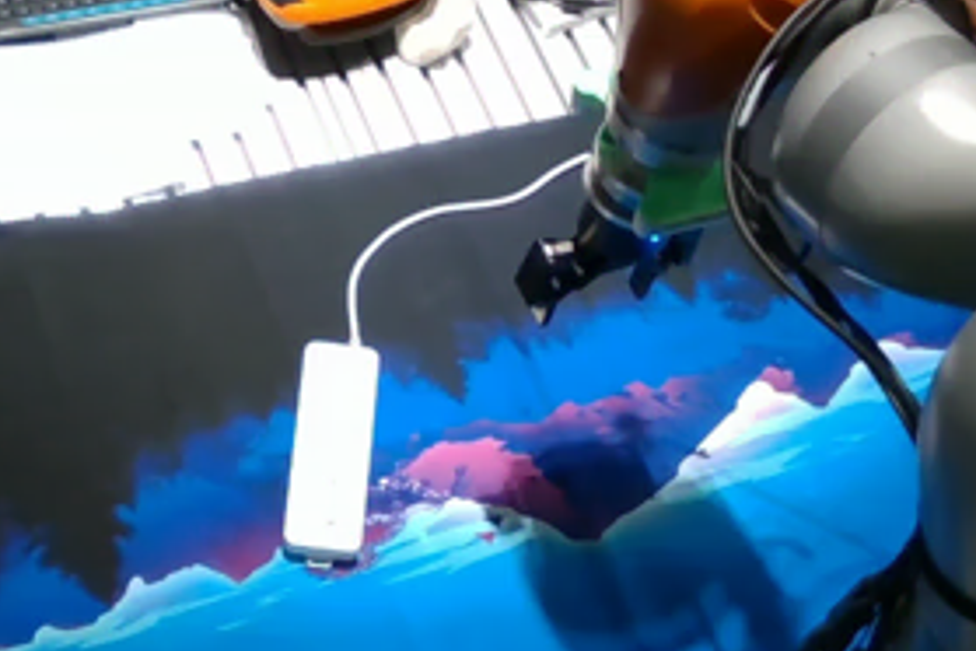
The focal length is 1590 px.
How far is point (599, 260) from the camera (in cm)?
125.6
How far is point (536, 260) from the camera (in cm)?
125.7
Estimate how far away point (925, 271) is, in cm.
85.2
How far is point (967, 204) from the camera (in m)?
0.823
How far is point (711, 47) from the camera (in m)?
0.980
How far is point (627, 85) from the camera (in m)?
1.067
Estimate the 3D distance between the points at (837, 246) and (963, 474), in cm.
18.3
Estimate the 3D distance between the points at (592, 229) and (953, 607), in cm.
47.5
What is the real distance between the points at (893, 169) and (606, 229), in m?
0.381
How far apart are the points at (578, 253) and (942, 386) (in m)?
0.518
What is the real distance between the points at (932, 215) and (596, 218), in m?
0.401
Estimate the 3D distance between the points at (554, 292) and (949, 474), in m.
0.558
